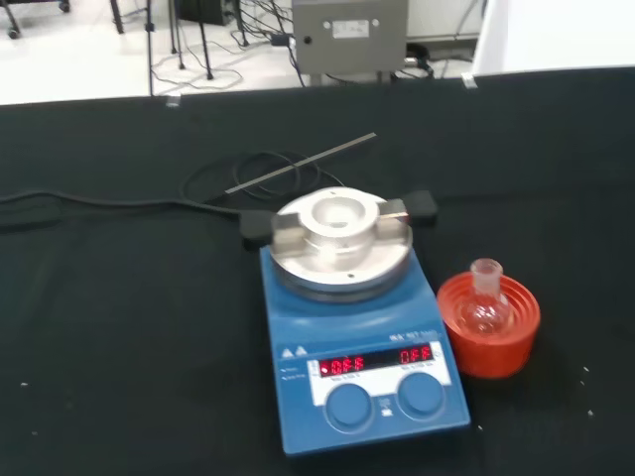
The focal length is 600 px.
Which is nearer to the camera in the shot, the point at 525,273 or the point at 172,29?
the point at 525,273

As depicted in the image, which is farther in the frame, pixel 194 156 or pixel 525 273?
pixel 194 156

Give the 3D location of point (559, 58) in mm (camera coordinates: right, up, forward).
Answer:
(672, 511, 1724)

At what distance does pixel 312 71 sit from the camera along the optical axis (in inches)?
93.24

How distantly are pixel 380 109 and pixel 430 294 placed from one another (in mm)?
466

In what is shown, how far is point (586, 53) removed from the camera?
1638 millimetres

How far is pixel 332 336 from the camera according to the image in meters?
0.545

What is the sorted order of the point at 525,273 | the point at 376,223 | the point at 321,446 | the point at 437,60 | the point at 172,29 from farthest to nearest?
the point at 172,29
the point at 437,60
the point at 525,273
the point at 376,223
the point at 321,446

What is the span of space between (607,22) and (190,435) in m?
1.520

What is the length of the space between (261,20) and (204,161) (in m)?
2.389

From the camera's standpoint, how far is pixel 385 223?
587 mm

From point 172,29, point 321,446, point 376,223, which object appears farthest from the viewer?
point 172,29

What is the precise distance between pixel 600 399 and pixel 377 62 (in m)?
1.969

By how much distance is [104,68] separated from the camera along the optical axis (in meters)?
2.796

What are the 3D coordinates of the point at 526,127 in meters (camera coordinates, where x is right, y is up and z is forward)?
(0.306, 0.166, 0.907)

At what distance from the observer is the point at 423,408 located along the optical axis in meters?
0.499

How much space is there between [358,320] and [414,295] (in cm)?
6.2

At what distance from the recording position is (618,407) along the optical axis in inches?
21.52

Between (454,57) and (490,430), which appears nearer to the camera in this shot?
(490,430)

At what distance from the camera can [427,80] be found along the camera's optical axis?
1.029m

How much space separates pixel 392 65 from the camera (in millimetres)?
2351

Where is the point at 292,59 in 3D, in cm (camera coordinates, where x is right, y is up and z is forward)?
(-12.8, 81.5, 274.5)

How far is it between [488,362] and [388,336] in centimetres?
9.8
